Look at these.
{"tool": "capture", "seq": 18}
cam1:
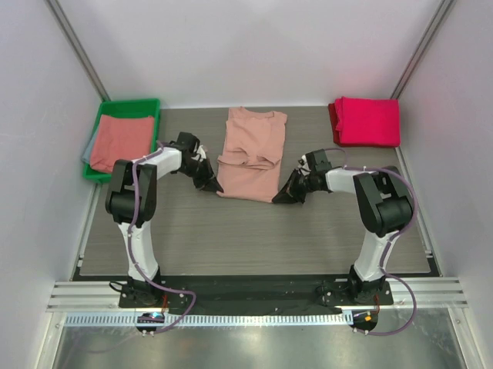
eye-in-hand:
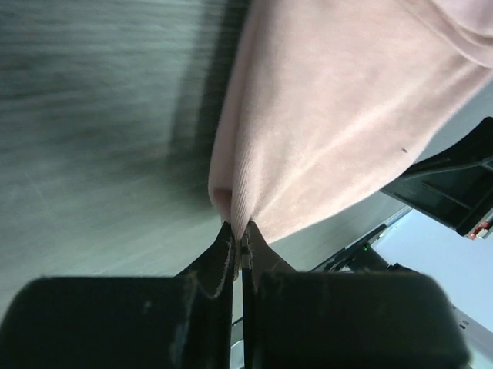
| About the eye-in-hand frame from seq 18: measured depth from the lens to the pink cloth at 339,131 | 16.5 cm |
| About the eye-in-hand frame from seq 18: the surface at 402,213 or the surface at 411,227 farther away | the surface at 411,227 |
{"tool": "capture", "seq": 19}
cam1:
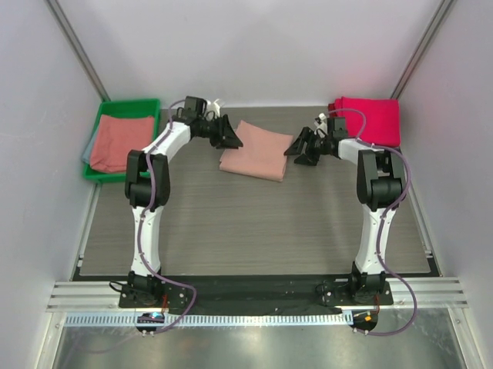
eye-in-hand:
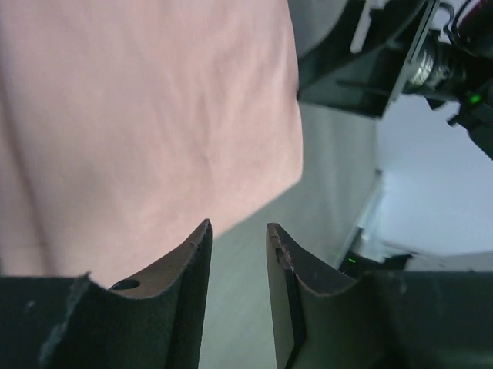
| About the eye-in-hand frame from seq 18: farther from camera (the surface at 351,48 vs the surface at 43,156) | the surface at 351,48 |
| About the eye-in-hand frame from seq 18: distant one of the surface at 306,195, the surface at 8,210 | the surface at 306,195 |
